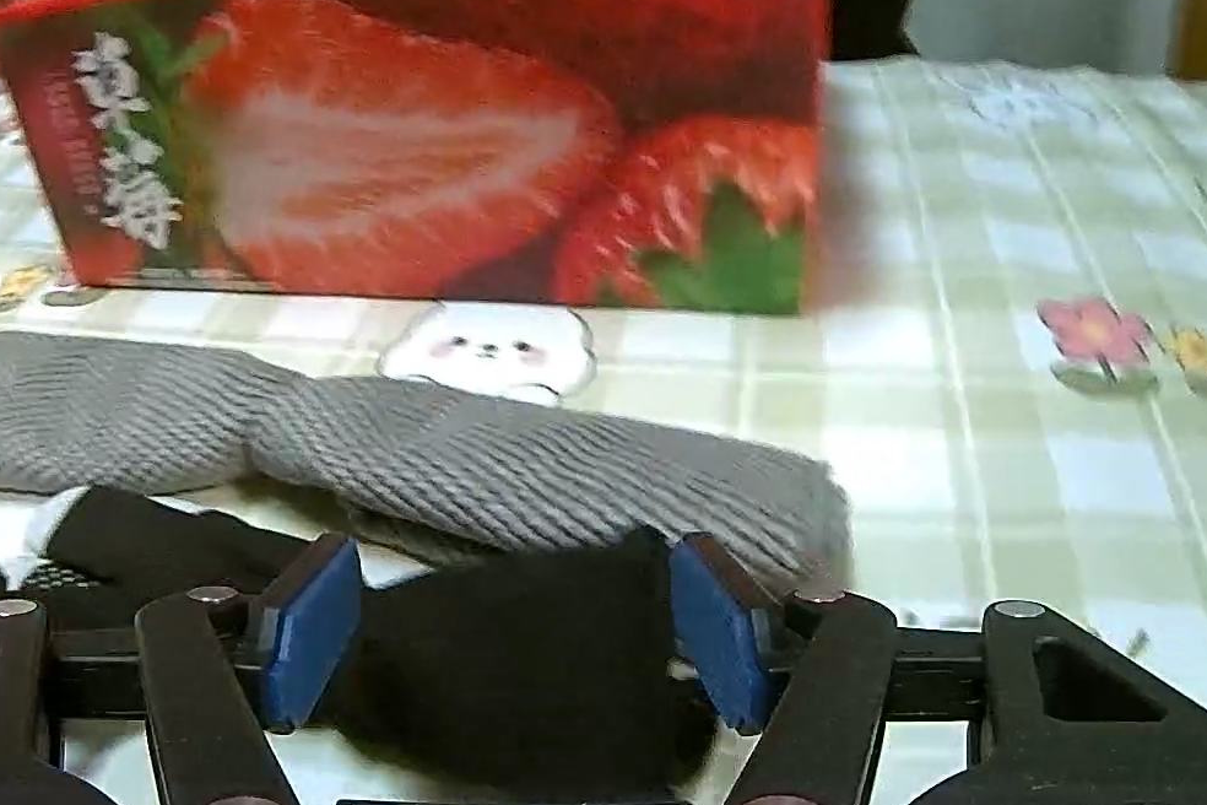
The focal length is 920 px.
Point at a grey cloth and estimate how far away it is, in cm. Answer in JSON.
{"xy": [437, 473], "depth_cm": 21.3}
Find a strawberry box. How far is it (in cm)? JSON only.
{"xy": [519, 79], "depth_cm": 26.7}
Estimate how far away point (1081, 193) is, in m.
0.335
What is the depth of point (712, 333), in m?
0.293
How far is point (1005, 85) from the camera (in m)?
0.445
